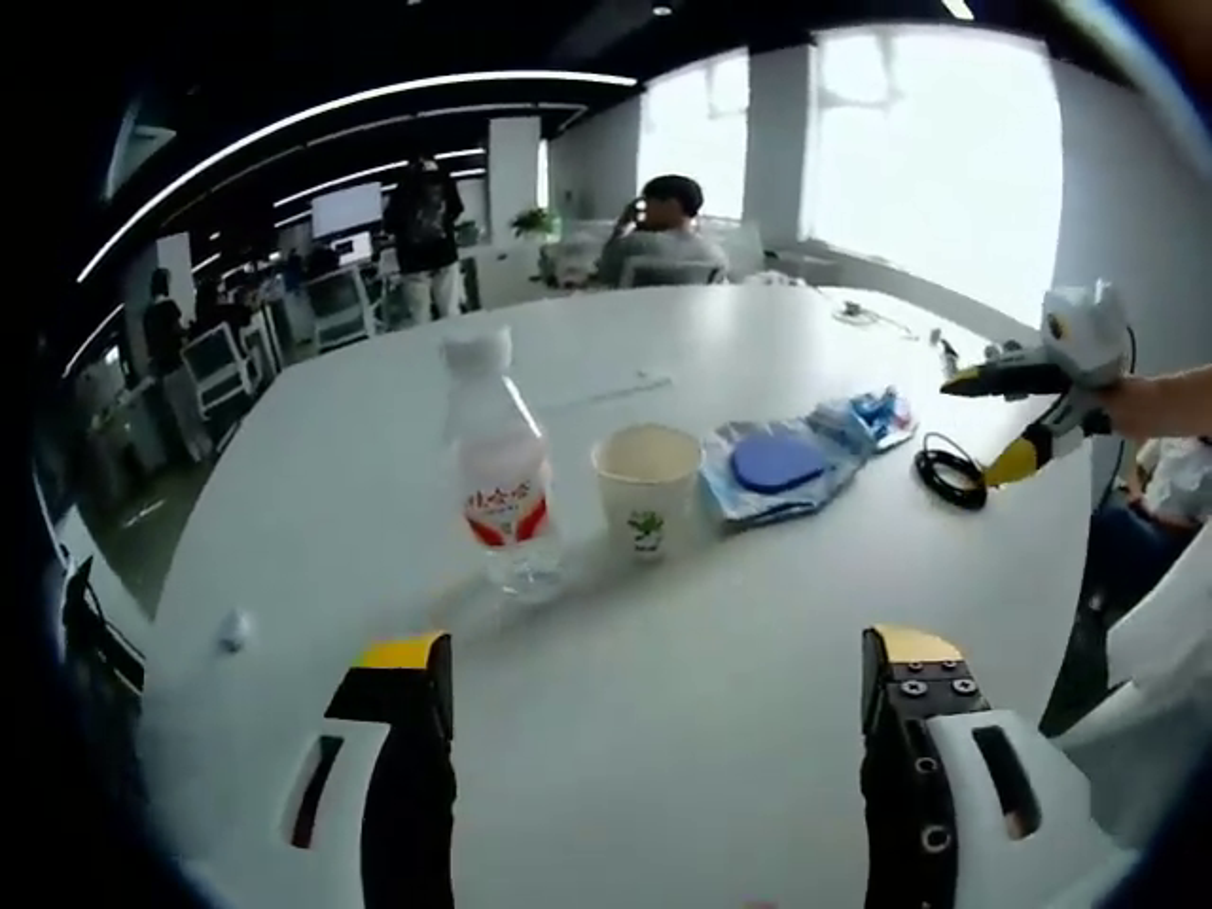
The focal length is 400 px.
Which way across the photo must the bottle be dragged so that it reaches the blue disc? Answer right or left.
right
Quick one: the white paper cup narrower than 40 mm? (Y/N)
N
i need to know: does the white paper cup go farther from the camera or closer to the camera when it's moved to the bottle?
closer
